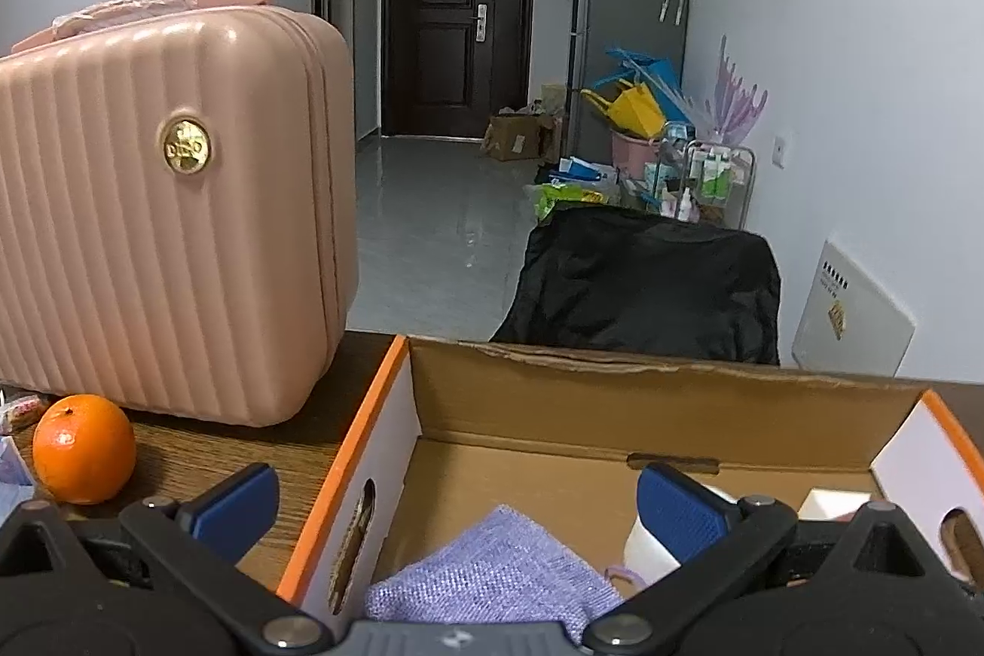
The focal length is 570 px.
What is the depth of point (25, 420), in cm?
30.6
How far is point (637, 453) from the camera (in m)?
0.315
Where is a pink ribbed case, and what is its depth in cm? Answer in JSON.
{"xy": [92, 269], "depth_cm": 26.2}
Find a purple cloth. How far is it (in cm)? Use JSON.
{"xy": [506, 571], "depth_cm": 20.4}
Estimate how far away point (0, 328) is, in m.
0.290
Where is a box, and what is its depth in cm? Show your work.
Location: (514, 136)
Edge pixels: (484, 137), (542, 137)
Size in the image = 542 − 484 = 58 px
Real size ≈ 41.6 cm
Depth = focal length × real size / size in the image = 570 × 41.6 / 58 = 408.8 cm
